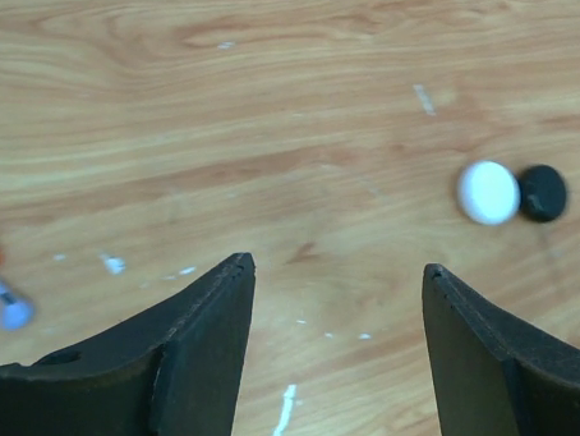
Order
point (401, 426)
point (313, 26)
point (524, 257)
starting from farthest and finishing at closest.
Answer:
point (524, 257) → point (313, 26) → point (401, 426)

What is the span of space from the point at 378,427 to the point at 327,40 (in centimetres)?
27.5

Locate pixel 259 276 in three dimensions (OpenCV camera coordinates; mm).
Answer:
(-19, 37, 323)

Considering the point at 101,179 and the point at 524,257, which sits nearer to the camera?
the point at 101,179

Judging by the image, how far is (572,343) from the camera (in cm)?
39.2

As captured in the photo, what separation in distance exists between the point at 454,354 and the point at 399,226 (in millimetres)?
257

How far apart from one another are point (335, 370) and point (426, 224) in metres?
0.125

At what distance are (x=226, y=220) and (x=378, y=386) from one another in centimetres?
15.1

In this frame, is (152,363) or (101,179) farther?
(101,179)

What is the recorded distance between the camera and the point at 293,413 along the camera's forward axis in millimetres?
316

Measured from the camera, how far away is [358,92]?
365mm

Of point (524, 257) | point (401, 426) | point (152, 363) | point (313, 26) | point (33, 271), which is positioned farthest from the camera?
point (524, 257)

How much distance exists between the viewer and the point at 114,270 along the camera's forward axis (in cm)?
29.8

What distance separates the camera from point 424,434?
0.341 metres

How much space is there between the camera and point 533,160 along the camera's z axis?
1.341 feet

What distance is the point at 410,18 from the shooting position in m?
0.391

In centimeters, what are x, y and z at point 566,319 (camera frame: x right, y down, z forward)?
(23.0, 8.4, 39.4)

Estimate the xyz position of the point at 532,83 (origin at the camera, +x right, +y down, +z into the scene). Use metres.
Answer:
(0.215, -0.119, 0.421)

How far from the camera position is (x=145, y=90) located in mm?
319

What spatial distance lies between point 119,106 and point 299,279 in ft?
0.509

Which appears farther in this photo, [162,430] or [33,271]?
[33,271]

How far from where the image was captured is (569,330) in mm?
393

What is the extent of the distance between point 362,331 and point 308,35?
21.4 centimetres
